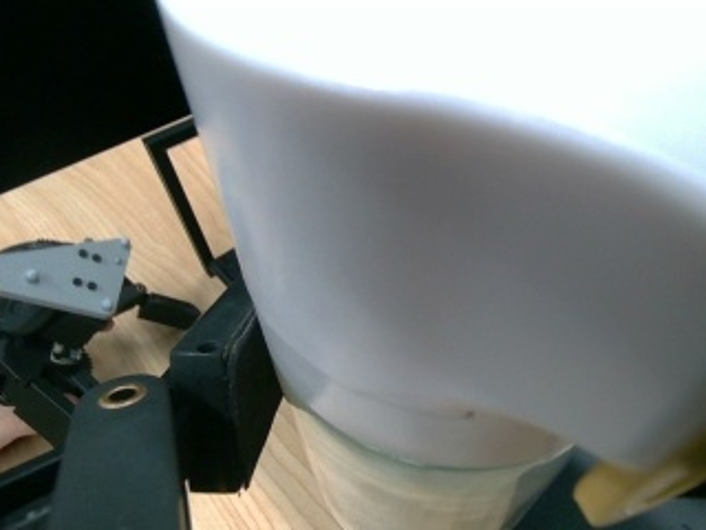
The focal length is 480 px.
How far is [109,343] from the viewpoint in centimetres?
36.5

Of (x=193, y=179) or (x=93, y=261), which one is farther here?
(x=193, y=179)

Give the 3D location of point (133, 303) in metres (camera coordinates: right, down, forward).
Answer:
(-0.148, 0.026, 0.337)

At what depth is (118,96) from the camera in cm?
106.7

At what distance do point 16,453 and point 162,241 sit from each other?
18.8 cm

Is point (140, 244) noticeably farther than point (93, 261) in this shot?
Yes

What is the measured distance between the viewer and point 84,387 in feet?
0.895

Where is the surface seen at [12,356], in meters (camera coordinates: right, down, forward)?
(-0.173, 0.047, 0.256)

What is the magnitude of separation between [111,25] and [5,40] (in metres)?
0.187

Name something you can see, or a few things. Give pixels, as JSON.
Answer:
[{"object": "jar", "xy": [543, 255]}]

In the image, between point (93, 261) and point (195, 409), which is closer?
point (195, 409)

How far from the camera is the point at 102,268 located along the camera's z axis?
26.1cm

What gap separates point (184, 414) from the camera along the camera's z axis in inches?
2.88

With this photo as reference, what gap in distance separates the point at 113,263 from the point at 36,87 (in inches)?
36.92

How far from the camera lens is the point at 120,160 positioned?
52.0cm

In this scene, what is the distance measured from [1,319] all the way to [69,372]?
43 millimetres

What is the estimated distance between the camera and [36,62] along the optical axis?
972 mm

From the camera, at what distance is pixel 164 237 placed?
17.27 inches
